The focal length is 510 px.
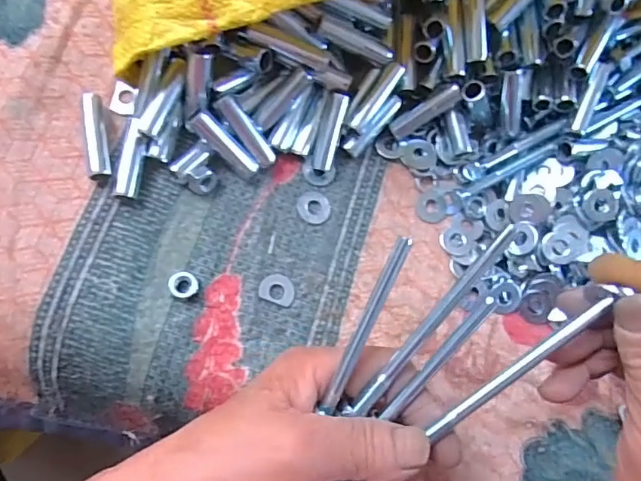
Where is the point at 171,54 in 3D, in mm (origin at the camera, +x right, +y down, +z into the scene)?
(-75, -94, 259)

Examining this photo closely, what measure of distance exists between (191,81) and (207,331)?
4.86 inches

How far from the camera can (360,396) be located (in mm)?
217

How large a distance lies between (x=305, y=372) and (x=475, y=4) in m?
0.209

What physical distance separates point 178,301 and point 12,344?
0.079 m

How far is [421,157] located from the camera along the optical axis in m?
0.298

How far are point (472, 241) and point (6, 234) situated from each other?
0.240 m

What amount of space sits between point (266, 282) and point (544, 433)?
0.550 feet

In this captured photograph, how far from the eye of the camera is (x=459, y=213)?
0.299 meters

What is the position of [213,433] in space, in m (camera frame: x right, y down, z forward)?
(-0.039, 0.071, 0.190)

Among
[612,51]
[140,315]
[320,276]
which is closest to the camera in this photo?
[140,315]

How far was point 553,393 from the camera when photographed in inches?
8.60

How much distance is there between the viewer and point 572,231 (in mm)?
289

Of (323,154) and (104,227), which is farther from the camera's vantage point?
(323,154)

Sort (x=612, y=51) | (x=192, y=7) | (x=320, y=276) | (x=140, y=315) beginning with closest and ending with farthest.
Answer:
(x=192, y=7), (x=140, y=315), (x=320, y=276), (x=612, y=51)

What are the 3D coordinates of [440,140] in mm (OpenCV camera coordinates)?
(70, -58, 301)

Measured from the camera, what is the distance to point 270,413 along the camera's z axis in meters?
0.192

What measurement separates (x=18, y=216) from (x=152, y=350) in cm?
8.9

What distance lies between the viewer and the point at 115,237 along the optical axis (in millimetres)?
254

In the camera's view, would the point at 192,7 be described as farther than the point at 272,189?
No

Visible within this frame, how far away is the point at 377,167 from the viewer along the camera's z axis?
11.70 inches

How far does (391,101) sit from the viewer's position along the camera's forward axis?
0.289 m
